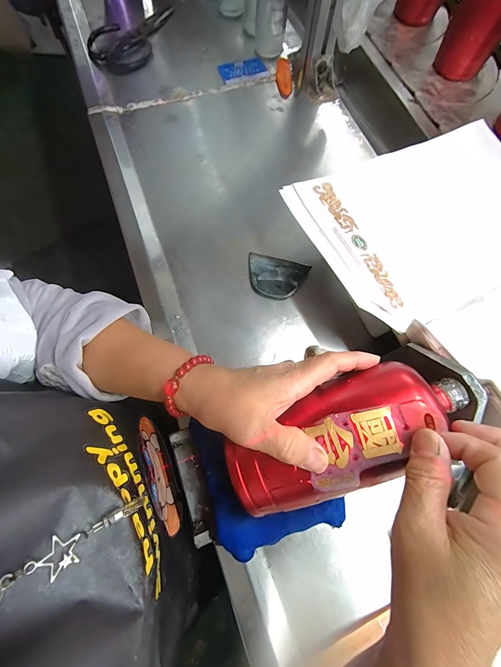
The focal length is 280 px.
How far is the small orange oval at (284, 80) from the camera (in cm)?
51.1
